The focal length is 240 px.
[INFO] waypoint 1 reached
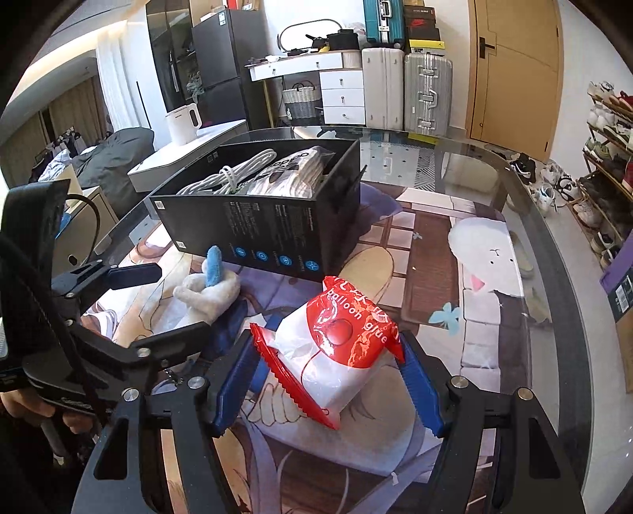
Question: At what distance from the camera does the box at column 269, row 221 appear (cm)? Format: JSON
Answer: {"estimate_cm": 15.6}

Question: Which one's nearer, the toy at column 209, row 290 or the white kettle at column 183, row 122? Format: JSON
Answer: {"estimate": "toy"}

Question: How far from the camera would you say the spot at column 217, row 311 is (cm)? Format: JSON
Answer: {"estimate_cm": 15.9}

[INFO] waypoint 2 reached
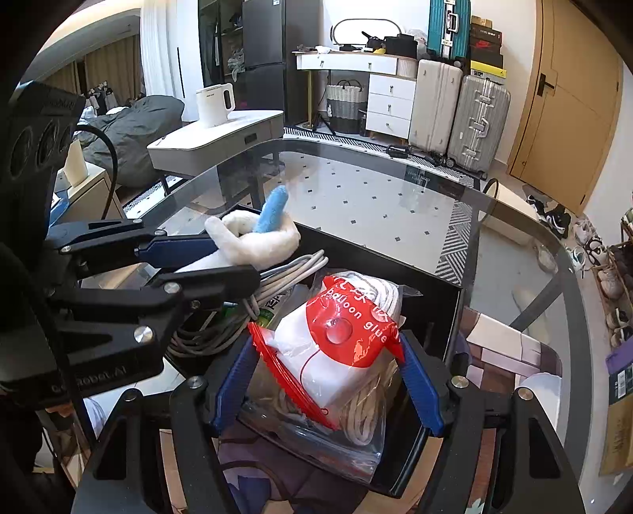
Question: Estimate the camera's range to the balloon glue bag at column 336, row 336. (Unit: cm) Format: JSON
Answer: {"estimate_cm": 10.2}

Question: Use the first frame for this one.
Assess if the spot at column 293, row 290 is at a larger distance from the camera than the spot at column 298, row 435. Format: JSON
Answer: {"estimate": true}

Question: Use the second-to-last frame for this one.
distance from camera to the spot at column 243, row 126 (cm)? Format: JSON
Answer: {"estimate_cm": 113.0}

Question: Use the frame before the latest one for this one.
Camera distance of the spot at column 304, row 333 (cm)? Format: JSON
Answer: {"estimate_cm": 10.7}

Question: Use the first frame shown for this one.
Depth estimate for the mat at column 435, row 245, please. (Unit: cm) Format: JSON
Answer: {"estimate_cm": 20.8}

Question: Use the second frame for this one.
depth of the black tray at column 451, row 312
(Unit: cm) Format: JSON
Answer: {"estimate_cm": 12.6}

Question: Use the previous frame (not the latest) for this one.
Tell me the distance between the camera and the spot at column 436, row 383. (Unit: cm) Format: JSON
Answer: {"estimate_cm": 7.4}

